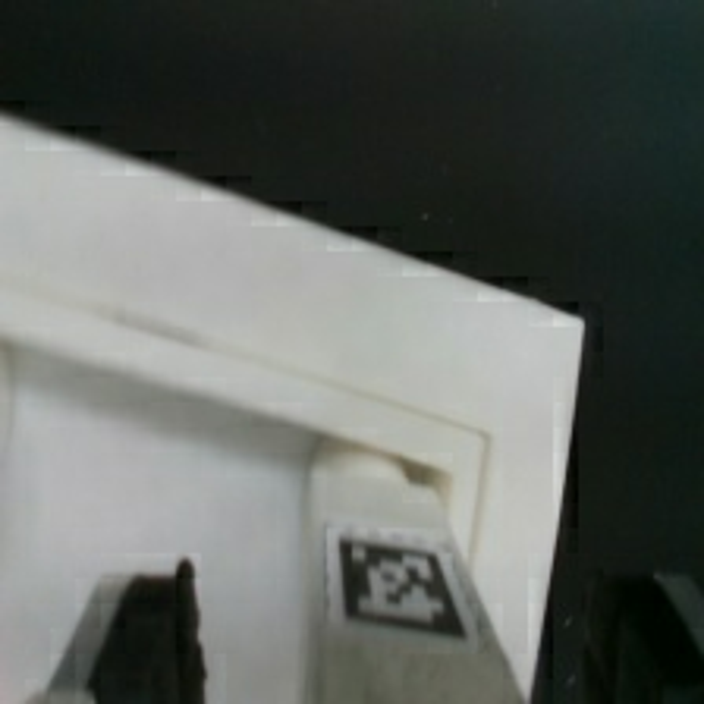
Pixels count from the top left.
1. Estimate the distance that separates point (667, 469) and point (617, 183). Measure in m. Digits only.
0.056
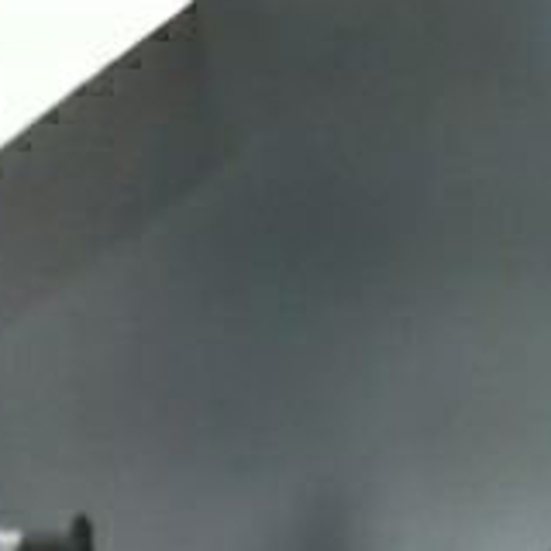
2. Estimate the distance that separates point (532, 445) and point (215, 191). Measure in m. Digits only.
0.131
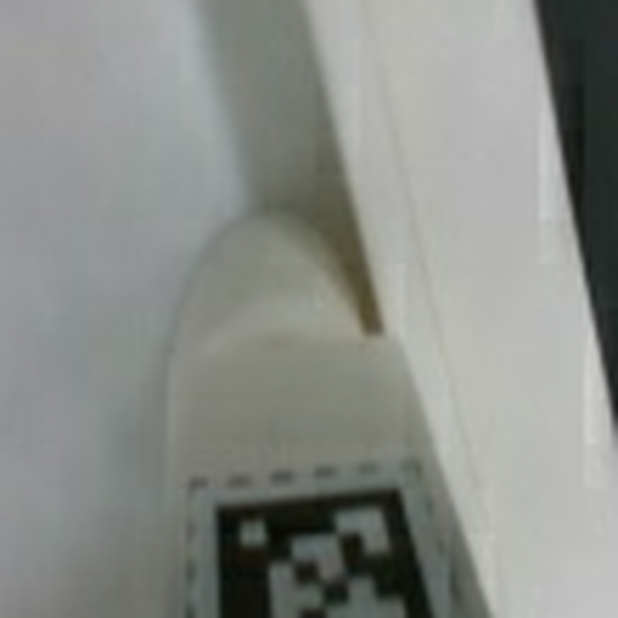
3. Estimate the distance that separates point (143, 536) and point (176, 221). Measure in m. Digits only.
0.033
